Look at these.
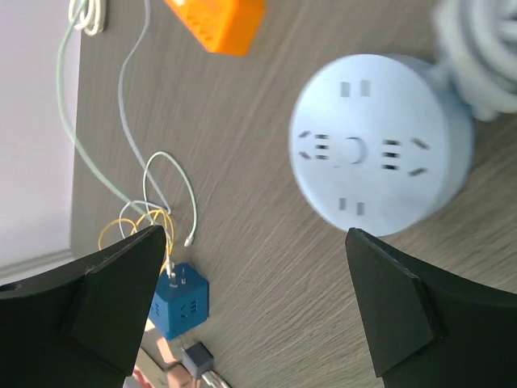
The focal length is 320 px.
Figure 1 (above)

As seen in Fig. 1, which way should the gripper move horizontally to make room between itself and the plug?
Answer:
Right.
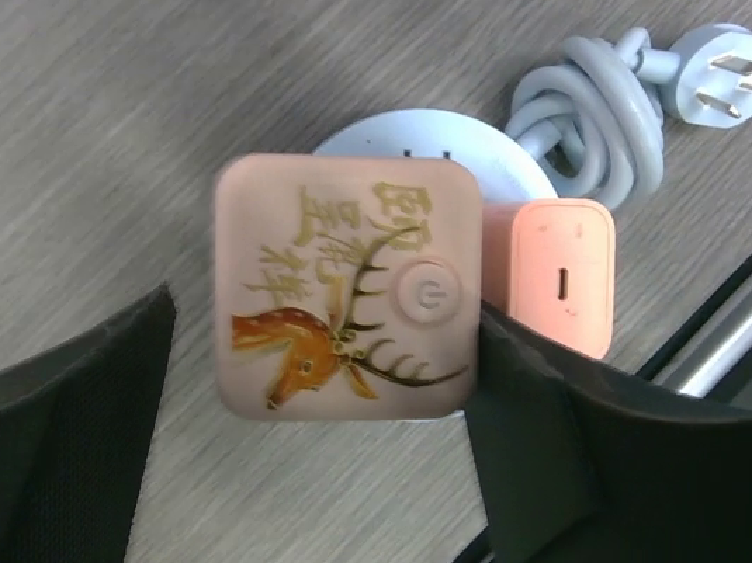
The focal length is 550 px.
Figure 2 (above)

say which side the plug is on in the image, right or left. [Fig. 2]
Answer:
Right.
